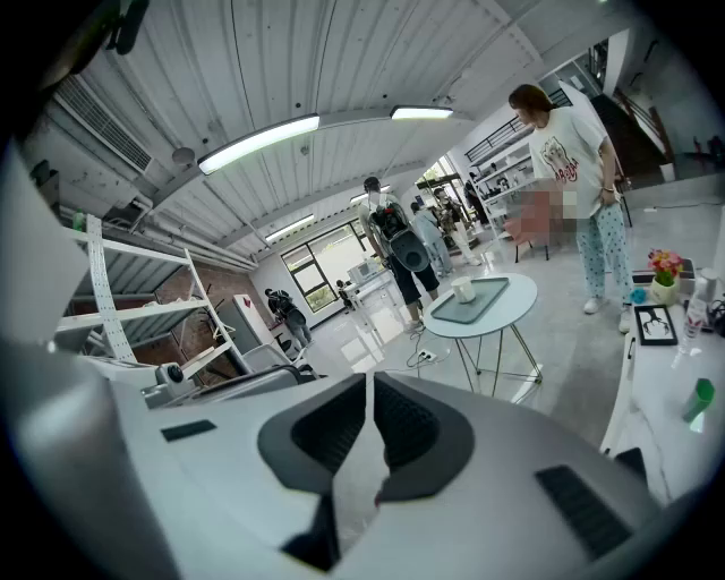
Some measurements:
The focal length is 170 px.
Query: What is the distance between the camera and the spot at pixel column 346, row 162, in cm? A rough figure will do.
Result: 274
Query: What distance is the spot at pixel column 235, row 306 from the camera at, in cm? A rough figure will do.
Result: 189
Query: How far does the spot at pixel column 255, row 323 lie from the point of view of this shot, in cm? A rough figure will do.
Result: 210
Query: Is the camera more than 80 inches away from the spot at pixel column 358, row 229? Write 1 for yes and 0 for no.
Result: 1
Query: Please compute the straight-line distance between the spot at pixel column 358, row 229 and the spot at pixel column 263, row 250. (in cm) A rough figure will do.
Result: 273
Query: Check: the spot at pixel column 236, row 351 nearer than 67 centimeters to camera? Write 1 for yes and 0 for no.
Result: 0
